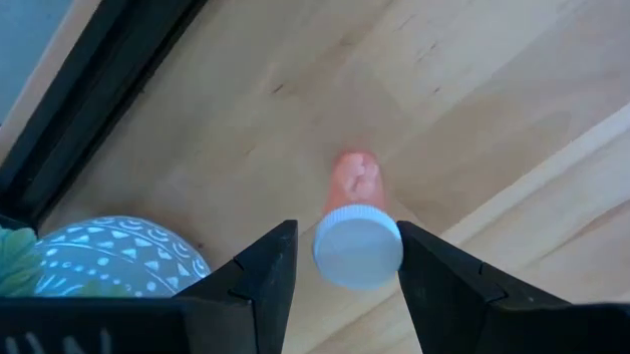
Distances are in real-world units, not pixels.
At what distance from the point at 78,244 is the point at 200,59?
0.086m

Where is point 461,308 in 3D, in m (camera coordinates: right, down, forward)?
(0.030, 0.027, 0.065)

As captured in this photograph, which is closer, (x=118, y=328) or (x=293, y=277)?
(x=118, y=328)

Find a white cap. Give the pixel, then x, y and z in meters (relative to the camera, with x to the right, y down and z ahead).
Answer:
(357, 247), at (0.012, 0.020, 0.092)

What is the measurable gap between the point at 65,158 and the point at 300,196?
4.00 inches

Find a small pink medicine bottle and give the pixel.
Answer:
(355, 186)

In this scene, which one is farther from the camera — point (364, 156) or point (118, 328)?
point (364, 156)

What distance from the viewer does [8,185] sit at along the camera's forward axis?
0.139 meters

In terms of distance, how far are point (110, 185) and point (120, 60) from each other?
0.058m

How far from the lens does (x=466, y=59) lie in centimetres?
12.4

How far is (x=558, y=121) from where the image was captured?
0.431ft

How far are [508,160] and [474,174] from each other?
0.049ft

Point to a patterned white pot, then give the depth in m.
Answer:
[125, 253], 0.126 m

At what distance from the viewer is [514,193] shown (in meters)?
0.144

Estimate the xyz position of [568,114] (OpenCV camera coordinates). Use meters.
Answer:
(0.103, -0.025, 0.130)

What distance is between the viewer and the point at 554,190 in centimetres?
14.3

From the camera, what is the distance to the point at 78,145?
0.136m

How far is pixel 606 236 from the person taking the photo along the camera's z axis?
15.1cm

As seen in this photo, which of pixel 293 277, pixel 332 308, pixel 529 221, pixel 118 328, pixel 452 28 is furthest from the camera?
pixel 332 308

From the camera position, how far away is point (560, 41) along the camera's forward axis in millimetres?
120
